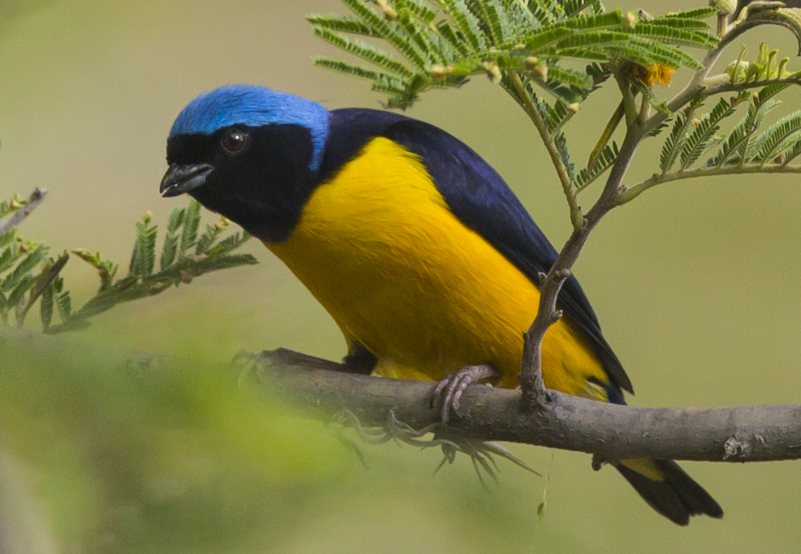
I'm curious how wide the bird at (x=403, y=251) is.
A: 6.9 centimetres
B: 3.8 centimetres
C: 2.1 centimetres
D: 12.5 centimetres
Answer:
B
